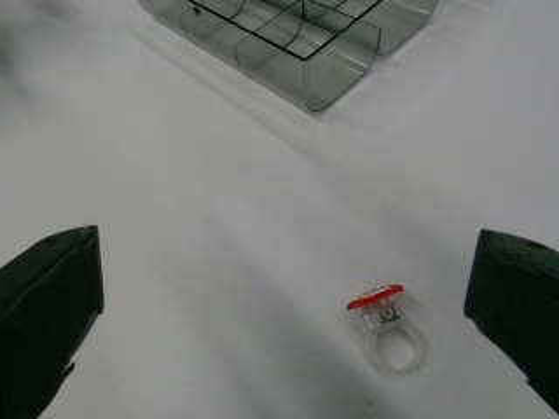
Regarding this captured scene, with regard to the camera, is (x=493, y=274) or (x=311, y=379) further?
(x=311, y=379)

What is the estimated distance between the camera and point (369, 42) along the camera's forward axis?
0.223 meters

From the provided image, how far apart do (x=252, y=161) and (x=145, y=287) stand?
0.090m

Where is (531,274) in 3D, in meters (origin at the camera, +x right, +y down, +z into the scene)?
(0.048, 0.013, 0.077)

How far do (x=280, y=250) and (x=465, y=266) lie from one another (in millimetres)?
82

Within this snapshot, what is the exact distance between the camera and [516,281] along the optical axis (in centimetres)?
8.1

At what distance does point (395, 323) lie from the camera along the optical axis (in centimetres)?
16.4

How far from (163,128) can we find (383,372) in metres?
0.186

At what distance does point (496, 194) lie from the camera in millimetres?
188

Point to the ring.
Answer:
(385, 329)

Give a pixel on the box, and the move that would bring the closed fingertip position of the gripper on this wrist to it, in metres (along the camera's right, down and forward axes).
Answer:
(294, 34), offset (0.012, -0.127, 0.149)

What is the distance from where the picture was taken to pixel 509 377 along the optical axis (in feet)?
0.491

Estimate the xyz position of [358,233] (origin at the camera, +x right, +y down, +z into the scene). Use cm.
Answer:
(3.8, 1.1, 18.7)

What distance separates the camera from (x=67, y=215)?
215mm

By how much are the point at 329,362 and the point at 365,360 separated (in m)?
0.015

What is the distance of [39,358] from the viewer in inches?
2.36

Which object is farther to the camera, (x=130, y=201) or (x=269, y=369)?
(x=130, y=201)

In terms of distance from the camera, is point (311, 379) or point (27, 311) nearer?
point (27, 311)

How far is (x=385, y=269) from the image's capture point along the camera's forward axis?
0.176m
